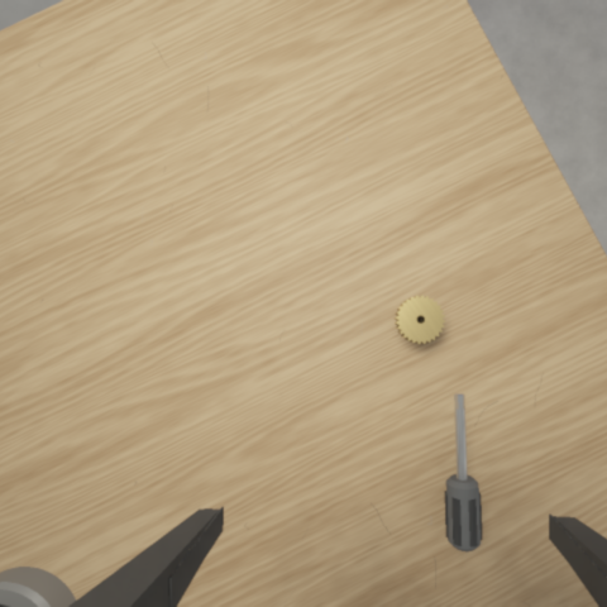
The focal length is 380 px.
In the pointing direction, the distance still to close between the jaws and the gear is 147 mm.
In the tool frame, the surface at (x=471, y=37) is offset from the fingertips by 77 mm right, 280 mm up and 180 mm forward.
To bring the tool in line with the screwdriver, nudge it right.
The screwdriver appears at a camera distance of 254 mm.
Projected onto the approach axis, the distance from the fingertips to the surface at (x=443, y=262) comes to 172 mm.
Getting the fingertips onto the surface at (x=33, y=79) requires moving 274 mm left, 251 mm up and 178 mm forward.
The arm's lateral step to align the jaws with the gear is 38 mm right.
